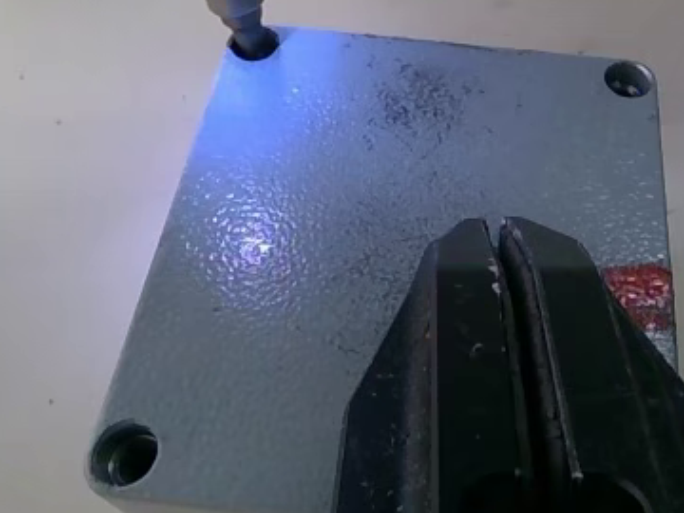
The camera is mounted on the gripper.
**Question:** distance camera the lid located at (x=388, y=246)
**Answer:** About 10.4 cm from the camera.

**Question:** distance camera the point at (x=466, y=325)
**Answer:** About 7.5 cm from the camera.

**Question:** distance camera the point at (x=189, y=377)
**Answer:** About 9.9 cm from the camera.

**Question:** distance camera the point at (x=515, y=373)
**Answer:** About 6.9 cm from the camera.

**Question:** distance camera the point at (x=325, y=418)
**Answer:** About 9.4 cm from the camera.

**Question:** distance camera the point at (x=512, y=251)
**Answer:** About 9.2 cm from the camera.

